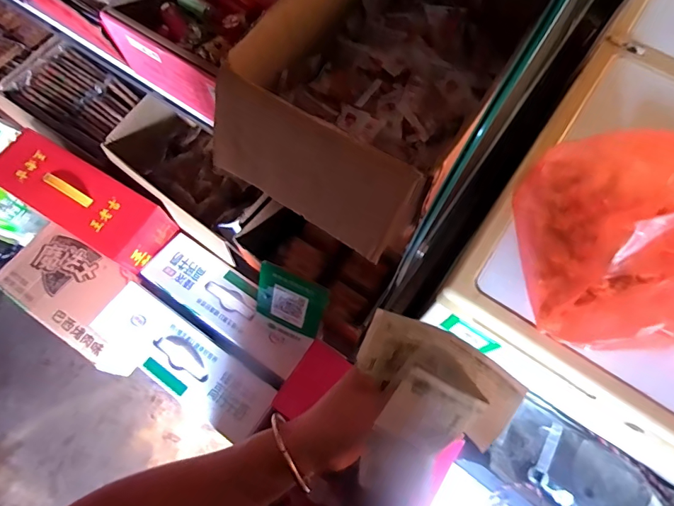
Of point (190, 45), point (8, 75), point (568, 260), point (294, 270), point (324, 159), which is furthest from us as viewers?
point (8, 75)

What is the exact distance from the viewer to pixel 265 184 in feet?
1.55

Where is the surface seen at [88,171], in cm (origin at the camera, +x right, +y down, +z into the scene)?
(-50.6, -16.7, 85.2)

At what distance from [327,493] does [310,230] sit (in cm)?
48.7

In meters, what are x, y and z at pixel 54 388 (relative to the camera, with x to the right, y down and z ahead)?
(-1.081, 0.515, 1.599)

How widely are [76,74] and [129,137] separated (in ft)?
0.93

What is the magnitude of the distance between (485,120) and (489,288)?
0.872ft

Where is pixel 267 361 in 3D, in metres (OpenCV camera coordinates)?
(-0.121, 0.188, 0.726)

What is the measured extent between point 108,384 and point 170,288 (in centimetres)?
103.4

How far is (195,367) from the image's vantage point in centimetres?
73.8

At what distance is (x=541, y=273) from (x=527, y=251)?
35 millimetres

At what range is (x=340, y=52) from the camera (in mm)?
568

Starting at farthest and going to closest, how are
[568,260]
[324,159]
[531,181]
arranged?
[531,181] → [568,260] → [324,159]

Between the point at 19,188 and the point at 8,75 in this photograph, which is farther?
the point at 8,75

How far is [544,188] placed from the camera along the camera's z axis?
1.715ft

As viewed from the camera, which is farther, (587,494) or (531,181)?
(587,494)

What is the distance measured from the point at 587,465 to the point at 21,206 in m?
1.44

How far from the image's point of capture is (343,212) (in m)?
0.44

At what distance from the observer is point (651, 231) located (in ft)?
1.14

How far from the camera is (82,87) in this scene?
38.82 inches

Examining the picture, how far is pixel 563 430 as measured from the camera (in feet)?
2.15

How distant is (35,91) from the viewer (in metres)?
0.96

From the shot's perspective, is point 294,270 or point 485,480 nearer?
point 485,480
